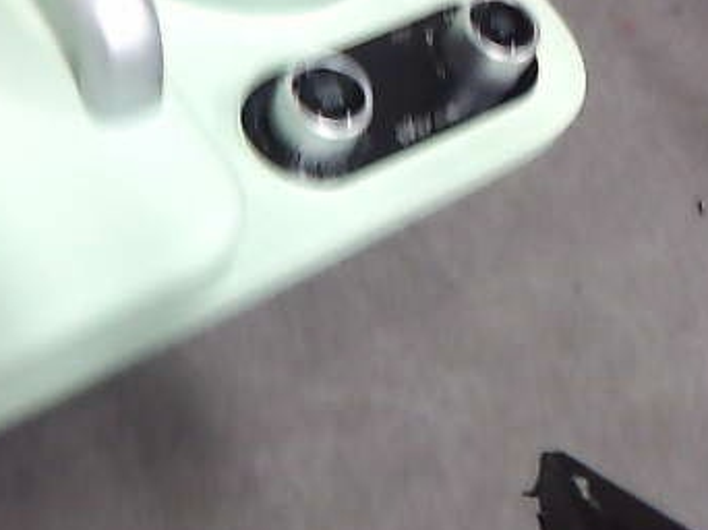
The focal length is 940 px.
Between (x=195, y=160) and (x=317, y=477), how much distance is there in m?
0.129

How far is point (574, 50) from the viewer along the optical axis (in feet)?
1.333

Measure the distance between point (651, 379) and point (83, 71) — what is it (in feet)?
0.882

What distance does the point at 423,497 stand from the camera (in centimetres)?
35.1

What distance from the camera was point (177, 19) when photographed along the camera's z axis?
33.5 centimetres

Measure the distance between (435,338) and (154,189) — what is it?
0.154 meters

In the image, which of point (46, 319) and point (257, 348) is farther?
point (257, 348)

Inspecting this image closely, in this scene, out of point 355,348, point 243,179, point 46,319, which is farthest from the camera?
point 355,348

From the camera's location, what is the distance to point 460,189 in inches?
13.80

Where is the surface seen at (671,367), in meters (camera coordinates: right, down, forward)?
(0.133, 0.043, 0.416)

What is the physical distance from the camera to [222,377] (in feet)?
1.128

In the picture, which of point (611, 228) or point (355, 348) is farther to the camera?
point (611, 228)

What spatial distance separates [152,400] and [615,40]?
1.016ft

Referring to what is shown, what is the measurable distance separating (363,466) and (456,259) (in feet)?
0.336

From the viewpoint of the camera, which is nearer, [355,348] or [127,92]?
[127,92]

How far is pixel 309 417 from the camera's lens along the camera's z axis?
34.9cm

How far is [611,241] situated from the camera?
0.436 meters

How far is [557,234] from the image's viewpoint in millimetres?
428

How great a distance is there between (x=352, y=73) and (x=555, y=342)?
149 millimetres

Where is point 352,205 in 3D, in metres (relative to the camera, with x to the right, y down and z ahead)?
(0.000, -0.021, 0.327)

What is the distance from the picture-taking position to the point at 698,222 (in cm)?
45.9

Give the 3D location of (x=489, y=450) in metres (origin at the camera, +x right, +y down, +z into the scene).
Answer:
(0.051, 0.071, 0.368)

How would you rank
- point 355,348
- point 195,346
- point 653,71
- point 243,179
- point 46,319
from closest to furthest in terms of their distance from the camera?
point 46,319, point 243,179, point 195,346, point 355,348, point 653,71
